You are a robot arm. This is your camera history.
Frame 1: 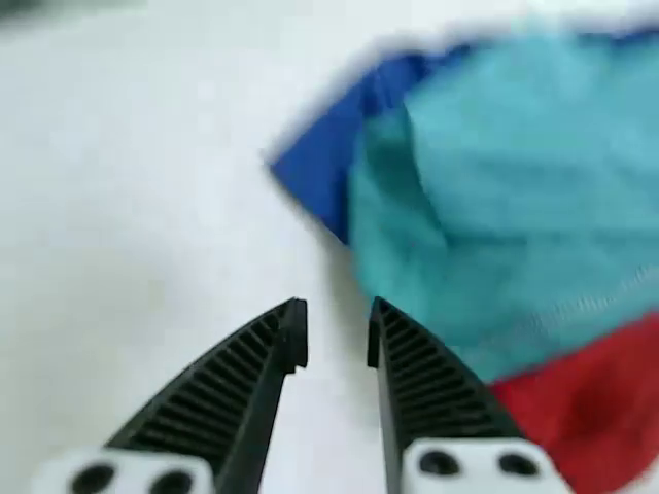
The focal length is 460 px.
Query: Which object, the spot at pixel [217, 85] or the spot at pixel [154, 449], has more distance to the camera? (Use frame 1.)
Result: the spot at pixel [217, 85]
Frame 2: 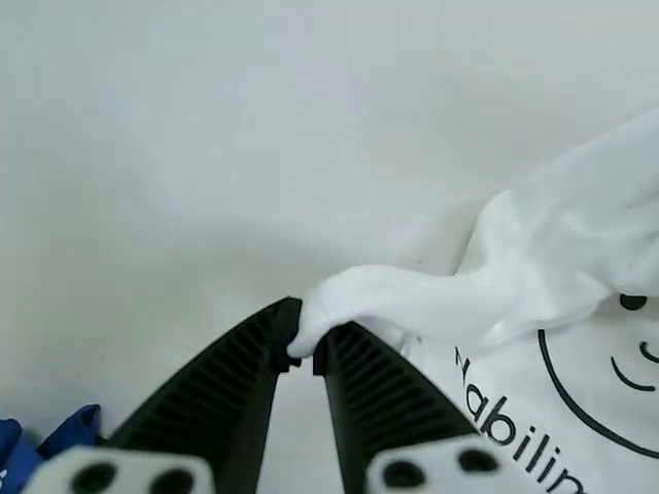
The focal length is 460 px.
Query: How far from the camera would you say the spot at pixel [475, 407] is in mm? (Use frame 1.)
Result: 89 mm
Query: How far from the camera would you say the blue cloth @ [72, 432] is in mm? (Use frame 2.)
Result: 247 mm
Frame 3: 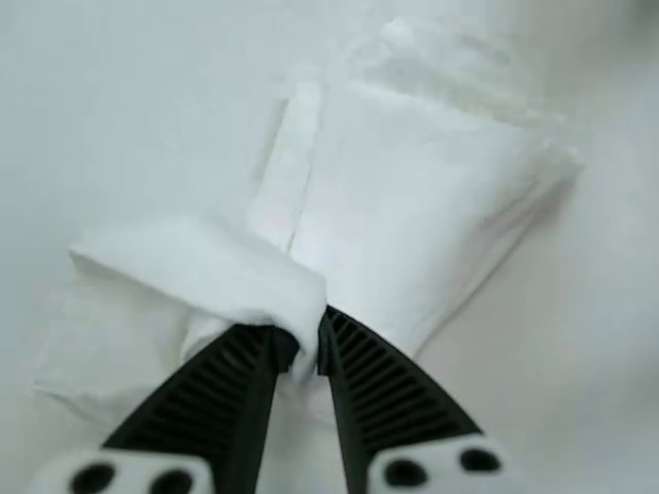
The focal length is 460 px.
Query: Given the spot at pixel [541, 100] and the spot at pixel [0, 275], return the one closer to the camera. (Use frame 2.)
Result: the spot at pixel [541, 100]
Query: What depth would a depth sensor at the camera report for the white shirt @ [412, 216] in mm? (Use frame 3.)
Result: 213 mm
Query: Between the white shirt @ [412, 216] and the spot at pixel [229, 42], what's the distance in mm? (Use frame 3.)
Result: 120 mm
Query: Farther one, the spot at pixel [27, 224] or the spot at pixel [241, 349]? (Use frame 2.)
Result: the spot at pixel [27, 224]
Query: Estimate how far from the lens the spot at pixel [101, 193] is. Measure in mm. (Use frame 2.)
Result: 258 mm
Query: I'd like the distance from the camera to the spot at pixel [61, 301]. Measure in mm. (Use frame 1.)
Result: 346 mm
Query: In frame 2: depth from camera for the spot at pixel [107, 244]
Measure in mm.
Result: 257 mm
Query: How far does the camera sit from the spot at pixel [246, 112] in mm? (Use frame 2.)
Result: 240 mm
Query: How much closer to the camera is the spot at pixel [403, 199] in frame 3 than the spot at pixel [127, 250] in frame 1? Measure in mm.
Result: 137 mm
